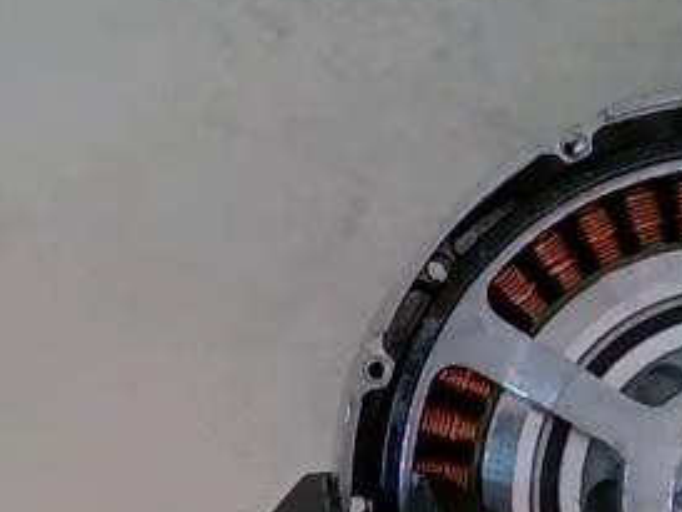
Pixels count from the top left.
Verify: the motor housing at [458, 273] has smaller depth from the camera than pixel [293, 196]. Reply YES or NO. YES
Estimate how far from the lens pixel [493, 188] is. ~10.3 cm
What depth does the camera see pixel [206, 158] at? ~17.1 cm
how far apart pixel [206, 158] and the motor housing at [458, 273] ~7.9 cm
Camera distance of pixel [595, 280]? ~10.6 cm
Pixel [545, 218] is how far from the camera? ~10.3 cm
